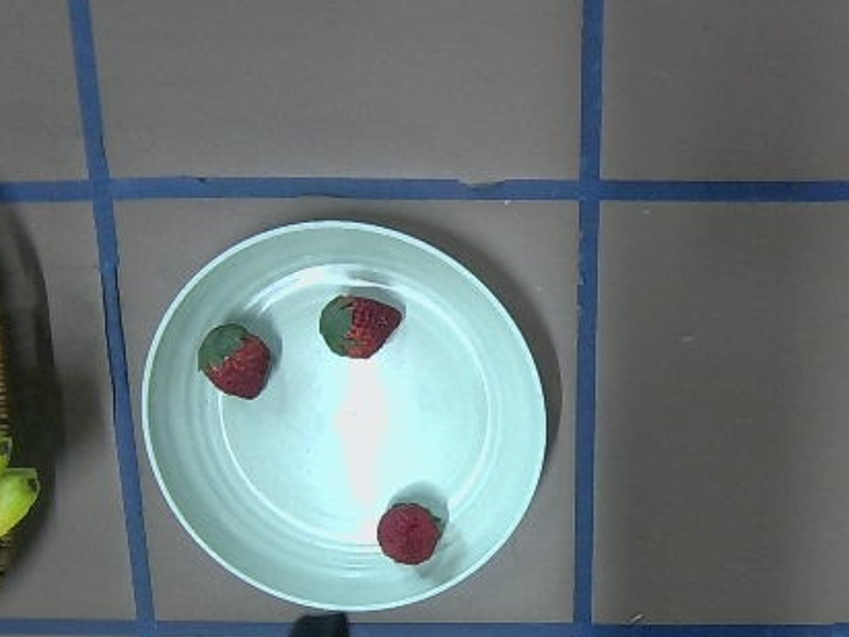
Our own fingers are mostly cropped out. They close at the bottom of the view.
the plate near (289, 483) z distance from camera: 0.497 meters
left or right from the fingertips to the plate: left
